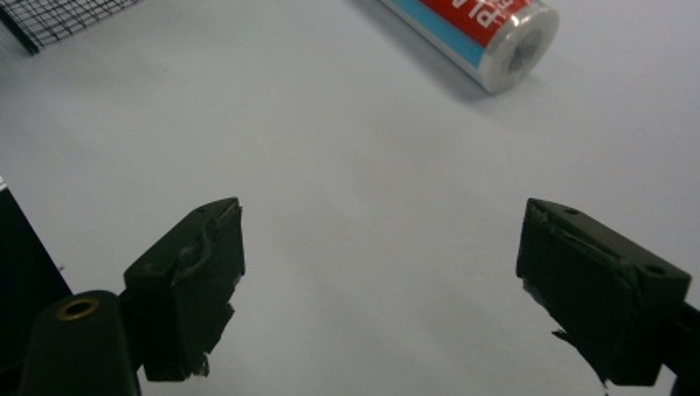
Q: What distance separates the spot at x=240, y=104 from the camera in cm? A rough figure will do. Spell it out.
A: Twenty-seven centimetres
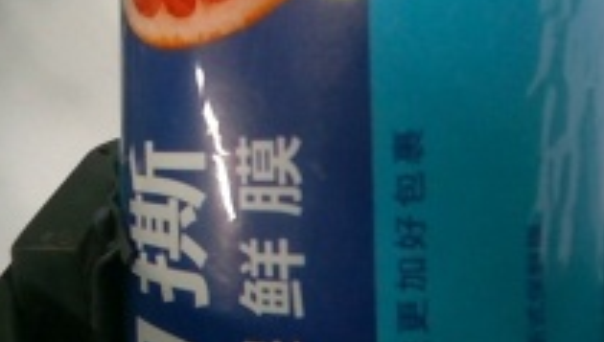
Q: What distance separates the spot at x=104, y=260 from the camera in cm? A rough figure will do. Spell it out.
A: Seven centimetres
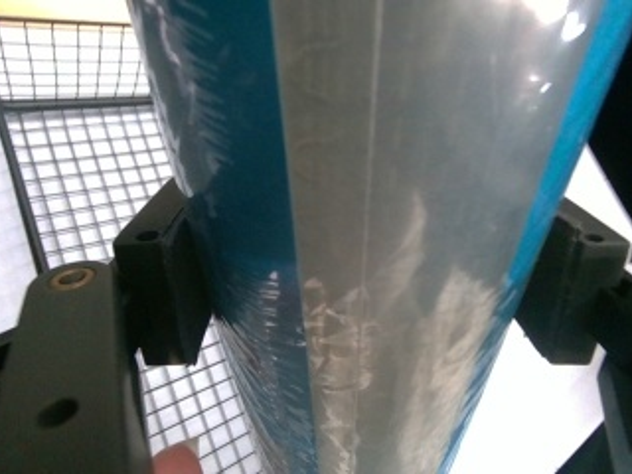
Q: What distance separates the spot at x=265, y=299 from the camera in cm? A rough figure will do. Spell it out.
A: Seven centimetres
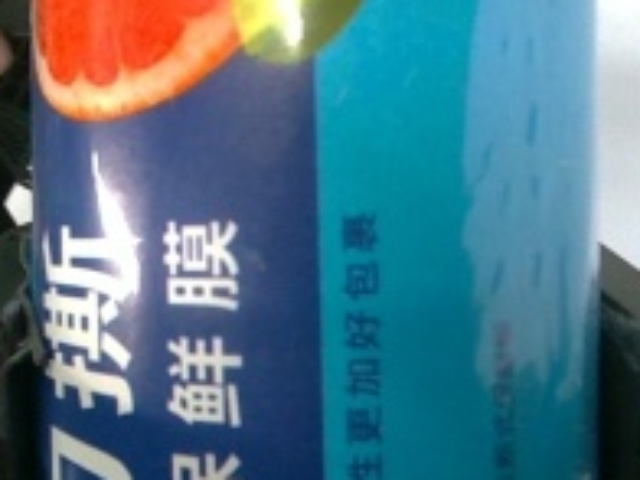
Q: What distance separates the spot at x=240, y=328 from the camera in cm? A rough figure will do. Spell it out.
A: Six centimetres
